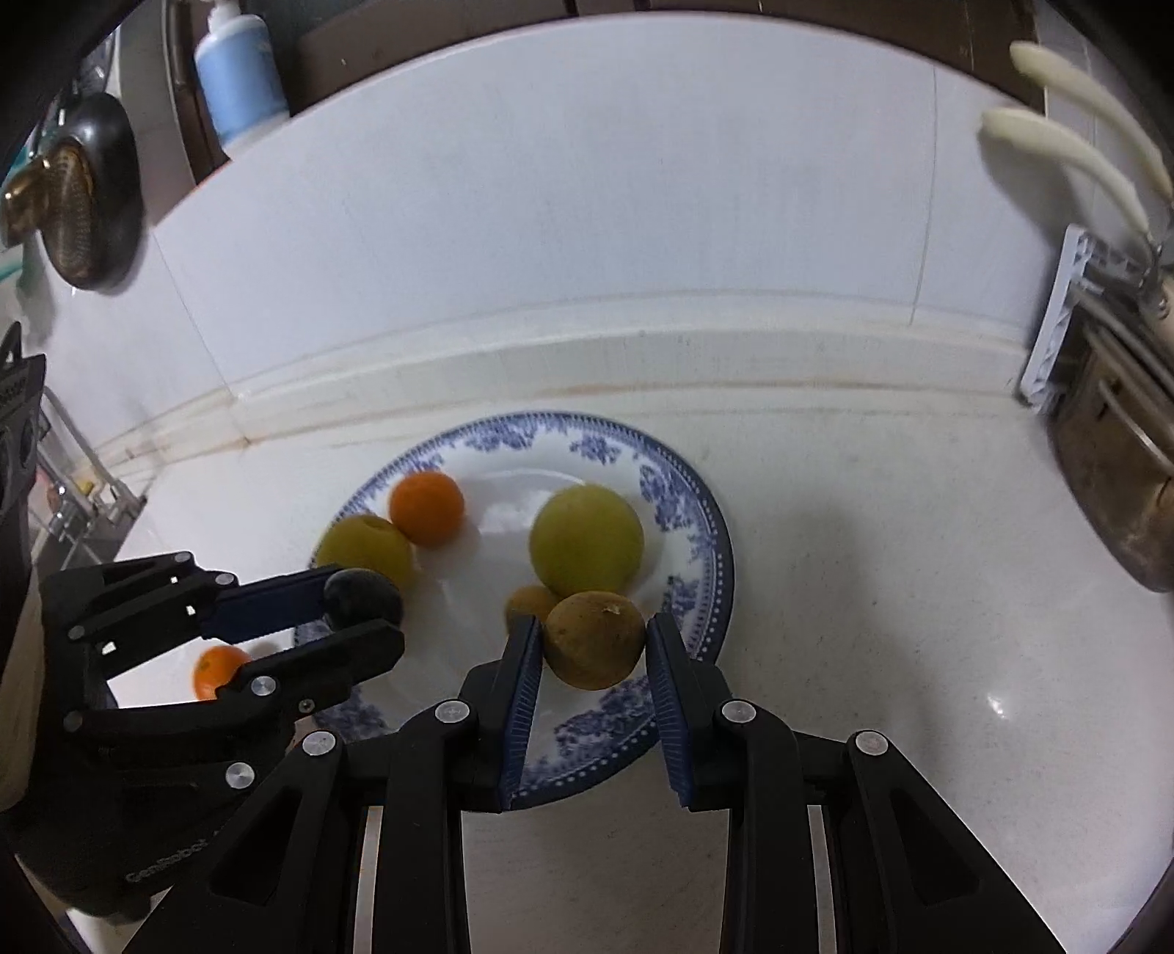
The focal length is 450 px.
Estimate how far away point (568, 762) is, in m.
0.138
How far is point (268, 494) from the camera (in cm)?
28.7
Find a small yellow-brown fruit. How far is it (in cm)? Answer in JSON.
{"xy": [593, 643], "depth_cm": 10.9}
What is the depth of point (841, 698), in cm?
14.8
